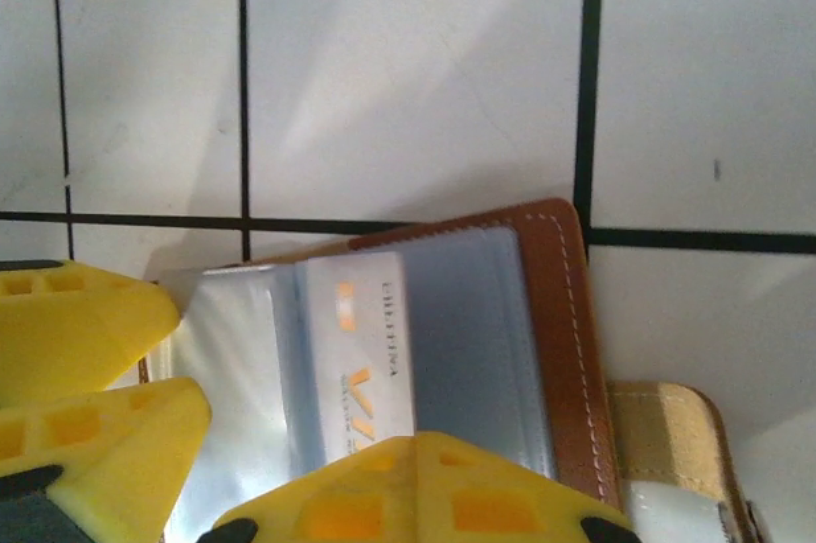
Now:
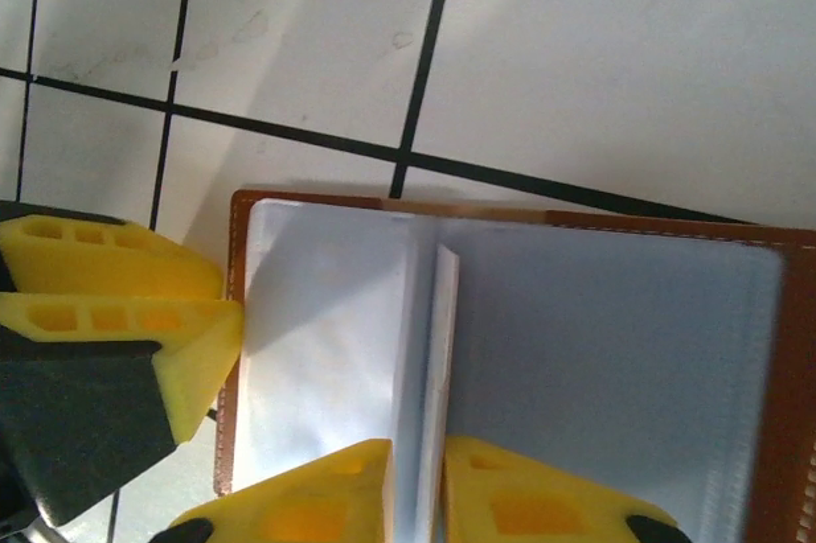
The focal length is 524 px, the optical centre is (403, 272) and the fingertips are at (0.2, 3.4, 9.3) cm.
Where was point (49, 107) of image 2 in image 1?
out of view
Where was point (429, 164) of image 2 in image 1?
[264, 226]
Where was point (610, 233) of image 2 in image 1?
[391, 245]
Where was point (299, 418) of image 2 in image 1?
[214, 464]
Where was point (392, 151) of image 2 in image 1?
[236, 220]
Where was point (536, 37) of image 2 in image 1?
[318, 106]
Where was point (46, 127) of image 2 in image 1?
out of view
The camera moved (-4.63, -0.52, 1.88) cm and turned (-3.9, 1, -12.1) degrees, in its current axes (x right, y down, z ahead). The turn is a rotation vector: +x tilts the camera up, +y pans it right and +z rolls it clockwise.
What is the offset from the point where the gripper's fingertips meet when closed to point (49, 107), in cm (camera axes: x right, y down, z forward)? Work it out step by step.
In image 1: out of view, so can't triangulate
Depth by eye ≈ 22.4 cm
Right of the camera ≈ -15.3 cm
Down from the camera ≈ -7.1 cm
From the fingertips = (right, down, depth) − fingertips = (-15.3, -7.1, 22.4) − (0.2, 3.4, 9.3) = (-15.5, -10.5, 13.1) cm
Between the fingers? no
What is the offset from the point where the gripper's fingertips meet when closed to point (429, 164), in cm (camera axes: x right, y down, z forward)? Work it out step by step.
In image 1: (264, 226)
Lens distortion: small
With the camera's turn undone = (264, 226) rotated by (3.9, -1, 12.1) degrees = (269, 160)
Shift in x = 269 − 429 = -160 px
Pixels from centre = 269 − 403 = -134 px
Depth = (focal length × move right − pixels from centre × move ahead) / shift = (524 × (-4.63) − (-134) × 1.88) / (-160) = (-2426.12 − (-251.92)) / (-160) = -2174.2 / (-160) = 13.6 cm
Right of the camera = (x − centre x) × depth / focal length = (429 − 403) × 13.6 / 524 = 0.7 cm
Down from the camera = (y − centre y) × depth / focal length = (164 − 272) × 13.6 / 524 = -2.8 cm
From the fingertips = (right, down, depth) − fingertips = (0.7, -2.8, 13.6) − (0.2, 3.4, 9.3) = (0.5, -6.2, 4.3) cm
Between the fingers? no
